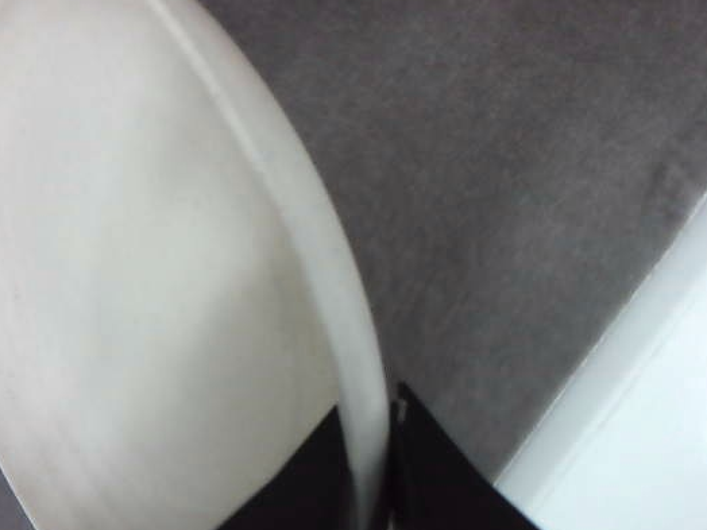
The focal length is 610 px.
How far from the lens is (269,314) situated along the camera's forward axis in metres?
0.140

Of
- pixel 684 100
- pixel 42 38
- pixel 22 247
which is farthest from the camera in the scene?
pixel 684 100

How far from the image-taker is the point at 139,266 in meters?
0.164

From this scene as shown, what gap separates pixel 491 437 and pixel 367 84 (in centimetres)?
16.1

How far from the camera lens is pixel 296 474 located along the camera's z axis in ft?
0.299

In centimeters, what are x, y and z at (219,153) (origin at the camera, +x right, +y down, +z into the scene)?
(-2.8, -2.4, 13.1)

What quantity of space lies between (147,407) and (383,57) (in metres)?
0.174

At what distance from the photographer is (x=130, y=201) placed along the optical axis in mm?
156

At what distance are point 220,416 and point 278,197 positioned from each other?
9.7 centimetres

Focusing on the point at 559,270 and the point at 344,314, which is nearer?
the point at 344,314

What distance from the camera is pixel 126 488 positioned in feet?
0.667

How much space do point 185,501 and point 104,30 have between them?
0.132 meters

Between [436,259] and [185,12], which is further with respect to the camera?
[436,259]

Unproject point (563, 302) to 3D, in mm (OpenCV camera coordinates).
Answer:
(84, 15, 243)

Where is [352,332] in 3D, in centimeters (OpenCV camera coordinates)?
(0.0, 1.0, 9.0)

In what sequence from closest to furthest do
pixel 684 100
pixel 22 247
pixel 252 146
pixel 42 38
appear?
pixel 252 146
pixel 42 38
pixel 22 247
pixel 684 100

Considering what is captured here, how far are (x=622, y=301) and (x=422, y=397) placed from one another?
9.0 cm

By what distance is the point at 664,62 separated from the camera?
23.3cm

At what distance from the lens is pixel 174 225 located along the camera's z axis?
14.9 centimetres

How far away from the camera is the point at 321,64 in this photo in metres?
0.278

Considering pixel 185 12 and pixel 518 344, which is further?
pixel 518 344

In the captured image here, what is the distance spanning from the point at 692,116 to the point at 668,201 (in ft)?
0.110

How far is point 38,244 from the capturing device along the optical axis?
0.643ft
